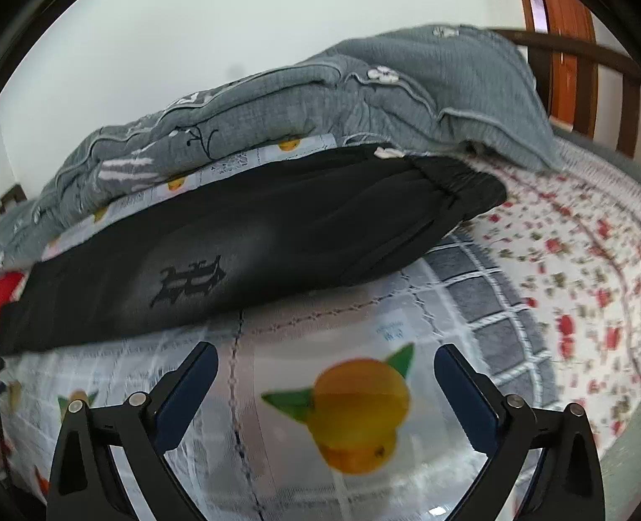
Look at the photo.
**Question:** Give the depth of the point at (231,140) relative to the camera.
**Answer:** 17 inches

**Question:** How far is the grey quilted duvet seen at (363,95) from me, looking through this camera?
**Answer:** 16 inches

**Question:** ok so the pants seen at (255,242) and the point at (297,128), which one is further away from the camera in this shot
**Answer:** The point at (297,128)

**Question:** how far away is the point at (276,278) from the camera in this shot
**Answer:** 7 inches

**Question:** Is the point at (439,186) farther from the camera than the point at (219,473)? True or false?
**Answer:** True

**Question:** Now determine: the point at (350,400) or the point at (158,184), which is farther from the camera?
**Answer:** The point at (158,184)

